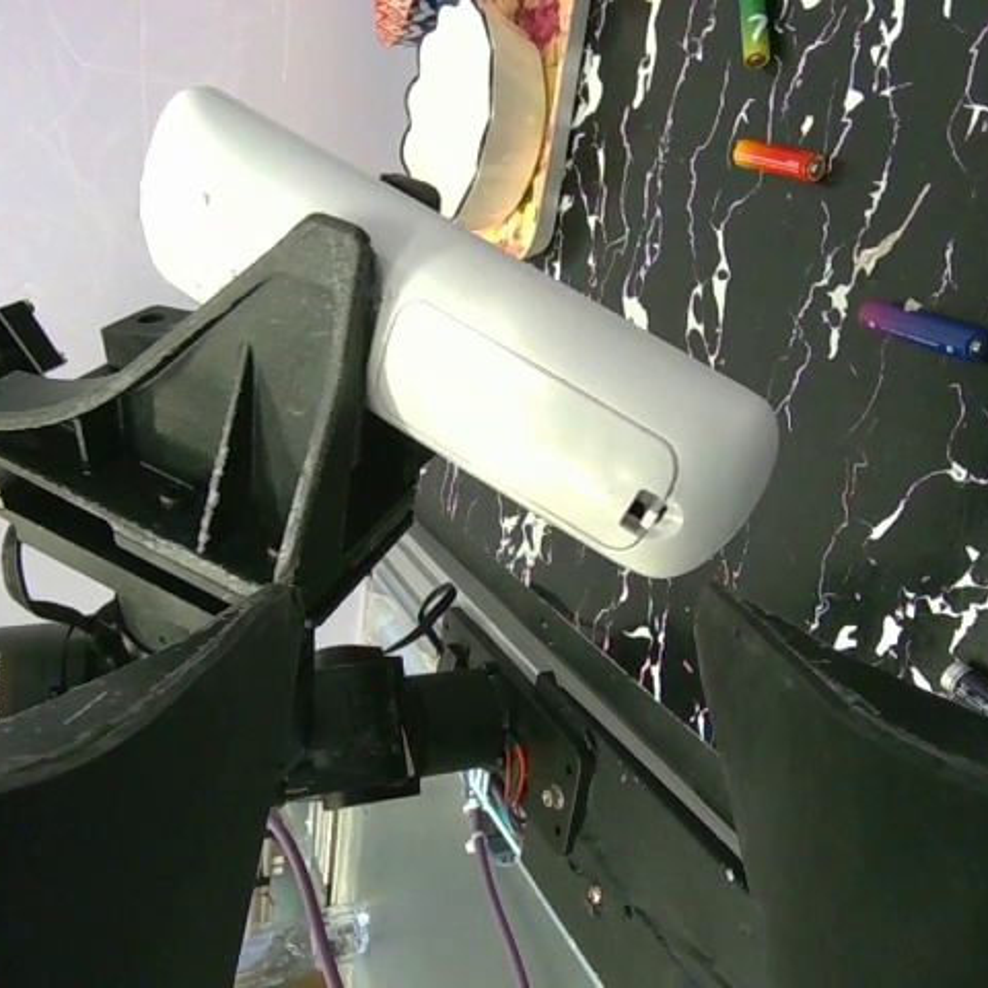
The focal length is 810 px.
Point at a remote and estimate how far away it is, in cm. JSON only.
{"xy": [462, 363], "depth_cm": 15.0}
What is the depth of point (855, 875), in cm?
8.3
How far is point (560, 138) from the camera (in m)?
0.456
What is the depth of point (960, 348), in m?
0.243
